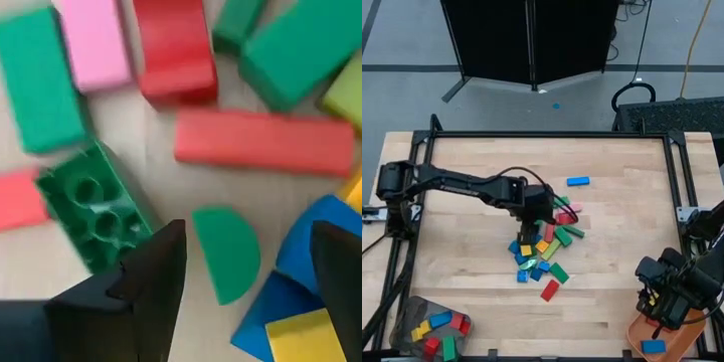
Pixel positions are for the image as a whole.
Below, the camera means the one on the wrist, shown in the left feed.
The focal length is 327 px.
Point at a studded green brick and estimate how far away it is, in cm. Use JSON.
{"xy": [97, 205], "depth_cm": 13.2}
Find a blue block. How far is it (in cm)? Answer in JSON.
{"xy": [298, 249], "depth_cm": 13.1}
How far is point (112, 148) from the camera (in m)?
0.151
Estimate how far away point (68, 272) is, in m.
0.152
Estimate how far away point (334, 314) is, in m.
0.092
